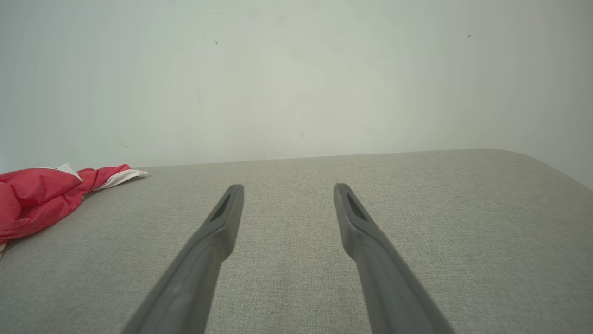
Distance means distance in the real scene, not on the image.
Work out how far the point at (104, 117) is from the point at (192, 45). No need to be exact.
About 37cm

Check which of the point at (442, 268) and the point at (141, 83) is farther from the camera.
The point at (141, 83)

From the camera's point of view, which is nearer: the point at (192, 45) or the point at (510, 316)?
The point at (510, 316)

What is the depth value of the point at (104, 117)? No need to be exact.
About 66cm

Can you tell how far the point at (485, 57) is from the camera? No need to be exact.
About 48cm

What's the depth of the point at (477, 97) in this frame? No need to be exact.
About 52cm

